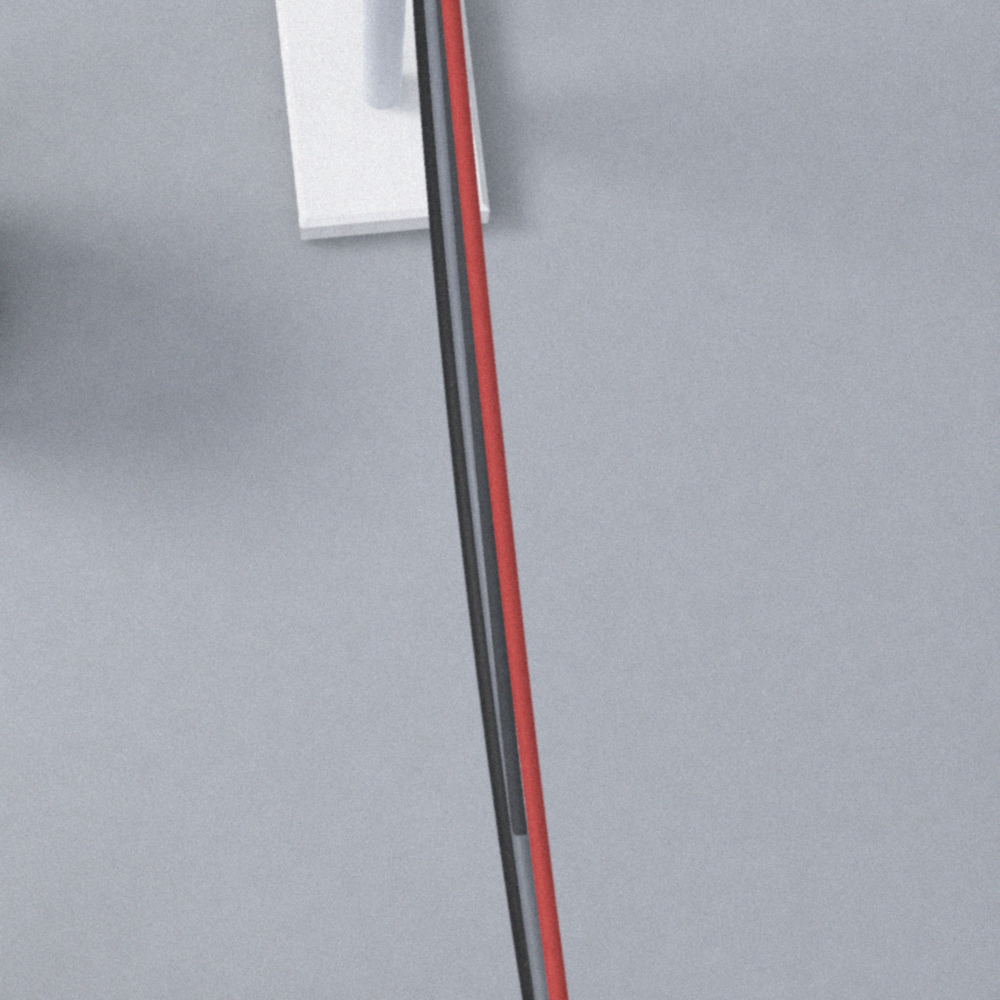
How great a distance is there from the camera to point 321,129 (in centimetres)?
92.4

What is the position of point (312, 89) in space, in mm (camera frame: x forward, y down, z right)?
(927, -122, -56)

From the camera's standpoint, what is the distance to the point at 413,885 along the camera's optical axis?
0.89m

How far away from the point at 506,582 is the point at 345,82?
336mm

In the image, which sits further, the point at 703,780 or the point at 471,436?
the point at 703,780

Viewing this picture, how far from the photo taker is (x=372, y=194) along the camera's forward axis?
3.017ft

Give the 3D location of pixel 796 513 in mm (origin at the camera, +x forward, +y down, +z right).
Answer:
(918, 4, 87)

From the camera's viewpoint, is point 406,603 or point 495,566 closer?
point 495,566

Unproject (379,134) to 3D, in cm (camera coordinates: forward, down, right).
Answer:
(92.4, -10.8, -3.6)

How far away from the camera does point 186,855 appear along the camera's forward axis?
0.89 meters

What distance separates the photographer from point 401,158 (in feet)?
3.03

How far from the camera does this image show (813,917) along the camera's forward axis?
2.918ft

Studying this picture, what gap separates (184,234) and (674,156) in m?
0.15

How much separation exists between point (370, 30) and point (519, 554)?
15.8cm

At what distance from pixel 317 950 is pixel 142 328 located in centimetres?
19.0

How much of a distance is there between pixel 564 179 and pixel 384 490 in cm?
11.1

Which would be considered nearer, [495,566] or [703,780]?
[495,566]

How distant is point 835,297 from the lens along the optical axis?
0.94 metres

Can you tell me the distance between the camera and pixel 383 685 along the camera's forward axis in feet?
2.95

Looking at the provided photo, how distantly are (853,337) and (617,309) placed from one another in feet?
0.23

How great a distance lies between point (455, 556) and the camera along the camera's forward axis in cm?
91.0
